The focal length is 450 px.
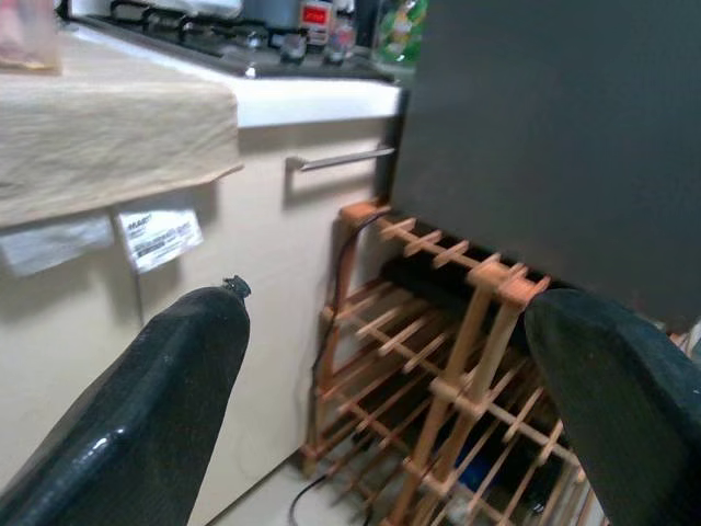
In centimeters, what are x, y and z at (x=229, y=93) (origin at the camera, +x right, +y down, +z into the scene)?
(-10.8, -14.4, 36.8)

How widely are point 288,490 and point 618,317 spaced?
2.947 ft

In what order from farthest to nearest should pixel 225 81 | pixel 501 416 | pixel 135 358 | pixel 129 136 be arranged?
pixel 501 416 → pixel 225 81 → pixel 129 136 → pixel 135 358

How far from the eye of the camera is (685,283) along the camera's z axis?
460 mm

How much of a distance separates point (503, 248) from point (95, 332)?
452 millimetres

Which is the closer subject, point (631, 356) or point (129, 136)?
point (631, 356)

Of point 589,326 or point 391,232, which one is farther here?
point 391,232

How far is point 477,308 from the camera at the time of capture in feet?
1.86

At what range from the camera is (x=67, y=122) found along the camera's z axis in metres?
0.28

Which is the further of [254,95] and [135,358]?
[254,95]

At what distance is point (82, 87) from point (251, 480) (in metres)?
0.66

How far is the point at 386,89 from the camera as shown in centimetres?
58.7

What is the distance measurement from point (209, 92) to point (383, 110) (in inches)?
11.71

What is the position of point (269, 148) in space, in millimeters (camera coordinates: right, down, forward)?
(-94, -124, 469)

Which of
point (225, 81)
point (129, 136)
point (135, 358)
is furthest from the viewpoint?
point (225, 81)

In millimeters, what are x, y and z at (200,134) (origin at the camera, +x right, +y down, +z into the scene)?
(-129, -107, 358)

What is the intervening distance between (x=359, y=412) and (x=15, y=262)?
0.65 m

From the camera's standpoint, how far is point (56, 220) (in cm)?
28.4

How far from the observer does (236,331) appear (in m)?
0.09

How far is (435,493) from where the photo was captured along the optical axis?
0.70m

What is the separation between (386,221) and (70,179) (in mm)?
432

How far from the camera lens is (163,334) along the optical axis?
7.1 cm

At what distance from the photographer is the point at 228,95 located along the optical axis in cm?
36.6
